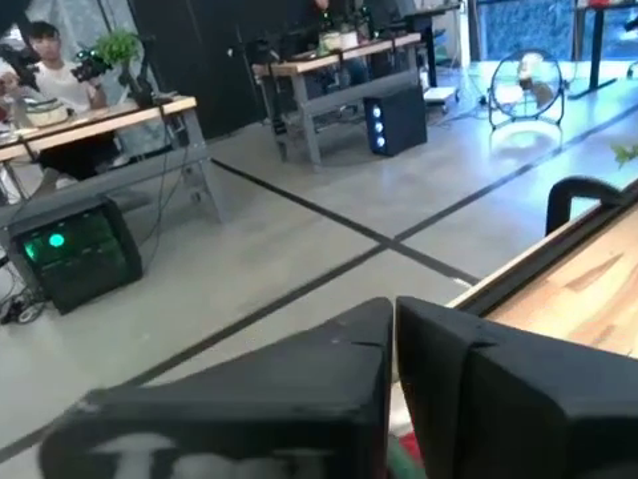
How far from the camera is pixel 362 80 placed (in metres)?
3.774

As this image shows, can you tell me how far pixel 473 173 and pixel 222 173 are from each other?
93.07 inches

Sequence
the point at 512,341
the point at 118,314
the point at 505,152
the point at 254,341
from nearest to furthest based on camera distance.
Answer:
the point at 512,341, the point at 254,341, the point at 118,314, the point at 505,152

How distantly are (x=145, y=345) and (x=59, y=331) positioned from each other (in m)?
0.602

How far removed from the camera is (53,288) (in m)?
2.454

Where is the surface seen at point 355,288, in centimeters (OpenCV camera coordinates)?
(18.4, 23.9, 211.2)

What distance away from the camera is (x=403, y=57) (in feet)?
12.519

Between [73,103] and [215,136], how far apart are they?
1.743m

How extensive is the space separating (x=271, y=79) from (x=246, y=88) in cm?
83.6

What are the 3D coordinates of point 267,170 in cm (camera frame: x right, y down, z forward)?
(-46.2, -63.1, 403.9)

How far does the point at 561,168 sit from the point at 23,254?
3.289 m

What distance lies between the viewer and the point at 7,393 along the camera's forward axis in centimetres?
198.8

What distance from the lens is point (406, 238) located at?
2.425 meters

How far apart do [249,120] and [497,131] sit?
262.8 cm

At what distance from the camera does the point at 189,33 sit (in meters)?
4.278

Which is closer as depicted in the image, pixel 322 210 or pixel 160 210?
pixel 322 210

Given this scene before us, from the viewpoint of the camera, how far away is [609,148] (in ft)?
9.558

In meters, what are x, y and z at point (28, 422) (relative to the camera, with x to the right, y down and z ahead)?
(-1.154, 0.731, 1.794)

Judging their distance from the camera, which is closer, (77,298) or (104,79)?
(77,298)

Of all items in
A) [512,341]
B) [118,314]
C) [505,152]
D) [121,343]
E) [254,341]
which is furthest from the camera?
[505,152]

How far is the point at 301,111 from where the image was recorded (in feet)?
11.702

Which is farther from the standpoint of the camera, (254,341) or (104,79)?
(104,79)

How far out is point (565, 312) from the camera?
1.408 ft
